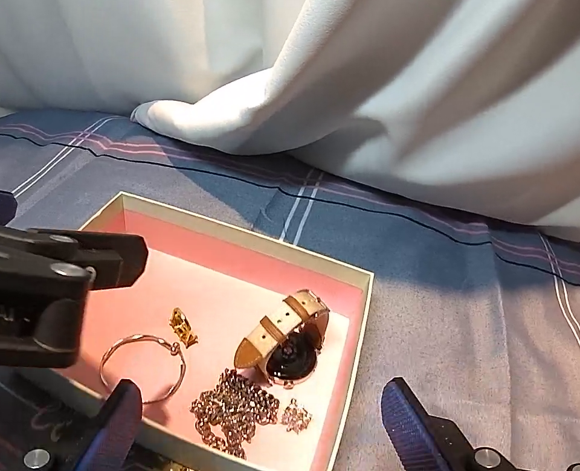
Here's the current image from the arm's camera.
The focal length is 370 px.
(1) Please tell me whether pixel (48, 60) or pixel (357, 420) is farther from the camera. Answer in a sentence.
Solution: Measured from the camera, the farther of pixel (48, 60) and pixel (357, 420) is pixel (48, 60).
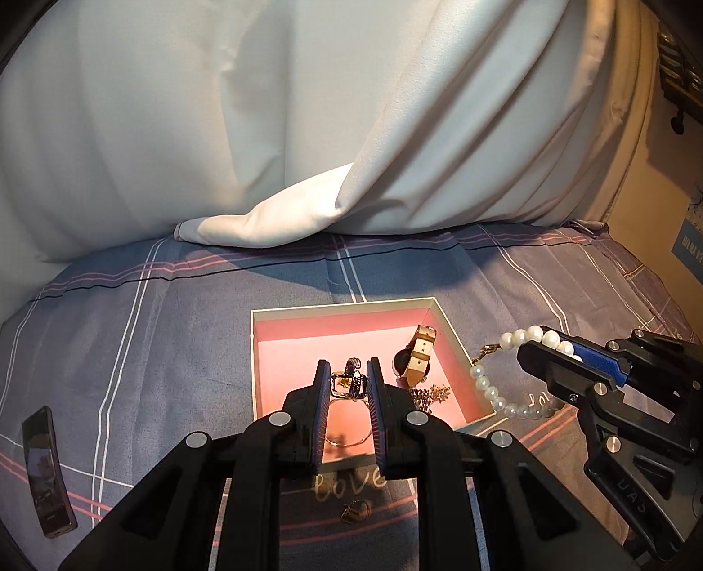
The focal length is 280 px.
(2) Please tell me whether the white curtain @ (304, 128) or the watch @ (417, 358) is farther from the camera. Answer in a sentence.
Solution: Measured from the camera, the farther of the white curtain @ (304, 128) and the watch @ (417, 358) is the white curtain.
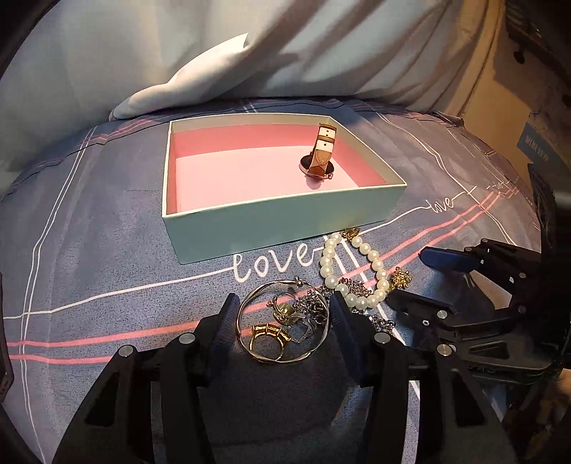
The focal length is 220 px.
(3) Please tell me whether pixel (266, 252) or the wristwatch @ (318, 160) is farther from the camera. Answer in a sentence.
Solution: Measured from the camera, the farther of pixel (266, 252) and the wristwatch @ (318, 160) is the wristwatch @ (318, 160).
